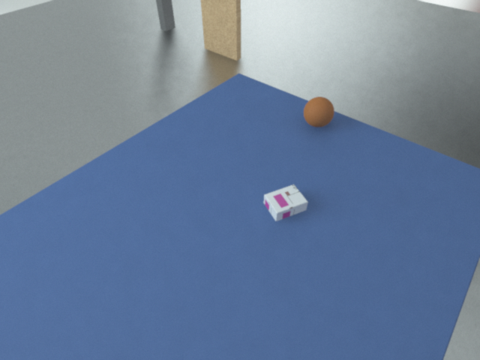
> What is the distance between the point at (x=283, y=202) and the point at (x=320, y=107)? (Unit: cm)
25 centimeters
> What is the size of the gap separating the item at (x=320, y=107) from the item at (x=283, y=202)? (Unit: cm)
19 centimeters
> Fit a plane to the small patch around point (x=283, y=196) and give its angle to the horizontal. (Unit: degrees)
0 deg
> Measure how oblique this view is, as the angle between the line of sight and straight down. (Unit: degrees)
45 deg
